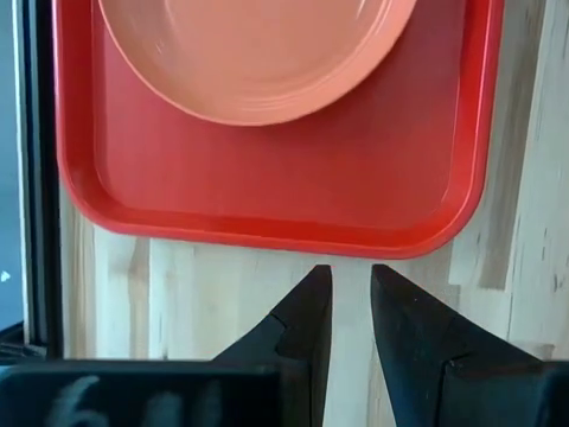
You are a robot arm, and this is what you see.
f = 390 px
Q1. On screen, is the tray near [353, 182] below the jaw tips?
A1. No.

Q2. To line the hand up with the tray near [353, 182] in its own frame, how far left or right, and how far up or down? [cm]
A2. The sideways and vertical offset from the gripper's axis to the tray near [353, 182] is 1.6 cm to the right and 2.5 cm down.

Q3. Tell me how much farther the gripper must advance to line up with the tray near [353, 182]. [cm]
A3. 20.8 cm ahead.

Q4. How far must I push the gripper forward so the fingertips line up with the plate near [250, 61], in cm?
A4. Around 23.7 cm forward.

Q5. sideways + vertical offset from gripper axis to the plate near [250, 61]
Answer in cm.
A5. Go 6.7 cm to the left and 6.8 cm up.

